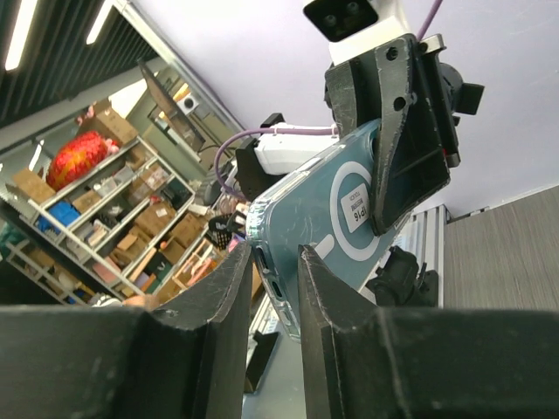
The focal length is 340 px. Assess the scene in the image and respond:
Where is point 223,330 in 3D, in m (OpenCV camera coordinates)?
(-0.012, 0.026, 0.073)

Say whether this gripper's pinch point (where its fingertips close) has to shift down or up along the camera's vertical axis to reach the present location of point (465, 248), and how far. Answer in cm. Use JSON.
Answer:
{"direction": "down", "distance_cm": 5.8}

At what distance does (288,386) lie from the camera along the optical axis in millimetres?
709

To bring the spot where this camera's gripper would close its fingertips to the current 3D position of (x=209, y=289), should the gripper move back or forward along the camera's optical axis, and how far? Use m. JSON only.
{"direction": "back", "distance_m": 0.059}

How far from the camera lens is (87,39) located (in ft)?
10.854

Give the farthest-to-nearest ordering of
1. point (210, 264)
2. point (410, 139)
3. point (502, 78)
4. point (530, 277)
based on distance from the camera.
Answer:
point (210, 264)
point (502, 78)
point (530, 277)
point (410, 139)

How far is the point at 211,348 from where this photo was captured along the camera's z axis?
2.46 inches

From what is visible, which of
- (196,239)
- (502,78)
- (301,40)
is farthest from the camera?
(196,239)

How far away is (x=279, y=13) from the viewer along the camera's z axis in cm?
67.1

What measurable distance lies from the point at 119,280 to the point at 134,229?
0.566 meters

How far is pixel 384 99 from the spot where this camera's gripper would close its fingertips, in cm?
12.8

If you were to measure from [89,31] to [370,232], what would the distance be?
3959 millimetres

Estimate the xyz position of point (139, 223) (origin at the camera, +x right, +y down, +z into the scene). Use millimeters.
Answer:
(-1551, 162, 3737)

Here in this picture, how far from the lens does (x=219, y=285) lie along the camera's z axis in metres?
0.094

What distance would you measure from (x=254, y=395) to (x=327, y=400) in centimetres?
79.2

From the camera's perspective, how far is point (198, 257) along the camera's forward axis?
11.392 ft

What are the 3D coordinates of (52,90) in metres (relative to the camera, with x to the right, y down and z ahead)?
(-2.391, -1.246, 3.546)

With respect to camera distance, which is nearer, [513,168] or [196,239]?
[513,168]

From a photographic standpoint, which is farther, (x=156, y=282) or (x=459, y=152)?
(x=156, y=282)

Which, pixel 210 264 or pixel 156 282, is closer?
pixel 210 264

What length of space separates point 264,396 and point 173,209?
3.578 m

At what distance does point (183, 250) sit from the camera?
3.944 meters

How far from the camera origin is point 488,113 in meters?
0.652

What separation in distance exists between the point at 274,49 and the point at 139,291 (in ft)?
11.013

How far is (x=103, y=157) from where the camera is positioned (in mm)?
3673

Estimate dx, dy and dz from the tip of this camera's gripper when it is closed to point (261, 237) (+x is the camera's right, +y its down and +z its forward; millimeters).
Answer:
(-5, -7, -18)

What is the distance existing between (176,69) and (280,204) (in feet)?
2.621
